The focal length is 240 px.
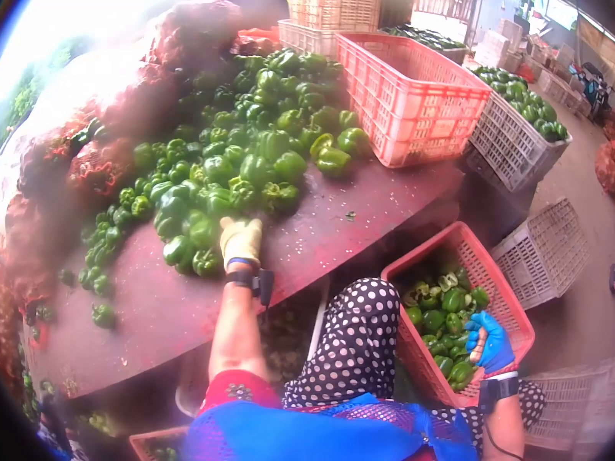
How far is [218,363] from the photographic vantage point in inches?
11.44

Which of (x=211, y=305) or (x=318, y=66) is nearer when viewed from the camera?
(x=211, y=305)

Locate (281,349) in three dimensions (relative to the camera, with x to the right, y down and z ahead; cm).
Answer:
(-9.3, 40.1, 72.6)

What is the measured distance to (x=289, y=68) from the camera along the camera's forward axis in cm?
66.7

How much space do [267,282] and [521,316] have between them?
2.455ft

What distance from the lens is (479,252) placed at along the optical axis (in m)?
0.597

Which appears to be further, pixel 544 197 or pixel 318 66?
pixel 544 197

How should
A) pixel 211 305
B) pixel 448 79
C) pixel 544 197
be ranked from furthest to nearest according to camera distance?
1. pixel 544 197
2. pixel 448 79
3. pixel 211 305

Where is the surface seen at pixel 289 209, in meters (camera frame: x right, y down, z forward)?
(-0.048, -0.055, 0.621)

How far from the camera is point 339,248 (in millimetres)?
567

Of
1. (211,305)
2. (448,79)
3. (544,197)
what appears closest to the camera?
(211,305)

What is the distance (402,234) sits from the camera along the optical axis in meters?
0.882

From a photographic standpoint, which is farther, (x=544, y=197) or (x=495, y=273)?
(x=544, y=197)

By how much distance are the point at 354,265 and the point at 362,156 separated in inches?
13.01

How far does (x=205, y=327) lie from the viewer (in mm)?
499

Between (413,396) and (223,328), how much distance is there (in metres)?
0.731

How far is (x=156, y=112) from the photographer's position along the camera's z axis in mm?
705

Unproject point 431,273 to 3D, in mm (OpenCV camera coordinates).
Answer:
(407, 150, 701)

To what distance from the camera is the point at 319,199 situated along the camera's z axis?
64.3 centimetres

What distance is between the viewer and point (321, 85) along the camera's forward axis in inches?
26.97

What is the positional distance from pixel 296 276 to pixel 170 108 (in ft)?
2.682

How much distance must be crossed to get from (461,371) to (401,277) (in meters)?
0.398

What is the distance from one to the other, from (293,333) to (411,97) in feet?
2.622
